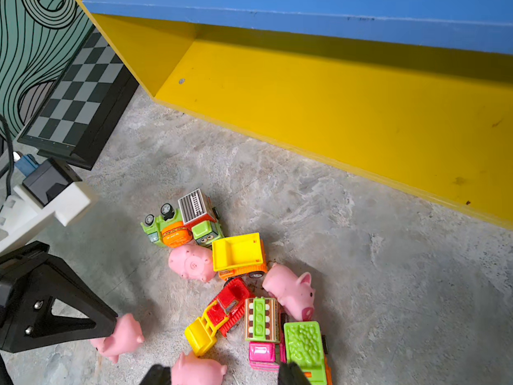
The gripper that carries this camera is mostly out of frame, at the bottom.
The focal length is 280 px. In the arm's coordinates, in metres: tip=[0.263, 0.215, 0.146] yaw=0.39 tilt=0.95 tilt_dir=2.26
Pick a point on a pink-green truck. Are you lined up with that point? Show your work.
Pink-green truck: at (263, 330)
Going straight down, the gripper lands at: (290, 365)
Offset right in the image ≈ -0.012 m
Offset up in the image ≈ 0.022 m
Image right, in the arm's axes = (cos(yaw), sin(yaw)) = (cos(0.39), sin(0.39)) = (0.925, 0.380)
Image up, in the arm's axes = (-sin(yaw), cos(yaw)) = (-0.380, 0.925)
Move = offset right × image right + offset up × image up = -0.012 × (0.925, 0.380) + 0.022 × (-0.380, 0.925) = (-0.019, 0.016) m
Target = tip + move = (0.263, 0.215) + (-0.019, 0.016) = (0.244, 0.231) m
Distance to move = √((-0.019)² + 0.016²) = 0.025 m
Lined up (within 0.02 m)? 0.025 ≥ 0.02, so no
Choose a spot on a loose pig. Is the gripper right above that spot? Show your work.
Loose pig: at (196, 376)
Going straight down, the gripper lands at: (290, 365)
Offset right in the image ≈ -0.068 m
Offset up in the image ≈ -0.008 m
Image right, in the arm's axes = (cos(yaw), sin(yaw)) = (cos(0.39), sin(0.39)) = (0.925, 0.380)
Image up, in the arm's axes = (-sin(yaw), cos(yaw)) = (-0.380, 0.925)
Move = offset right × image right + offset up × image up = -0.068 × (0.925, 0.380) + (-0.008) × (-0.380, 0.925) = (-0.060, -0.033) m
Target = tip + move = (0.263, 0.215) + (-0.060, -0.033) = (0.203, 0.182) m
Distance to move = √((-0.060)² + (-0.033)²) = 0.068 m
Lined up (within 0.02 m)? 0.068 ≥ 0.02, so no
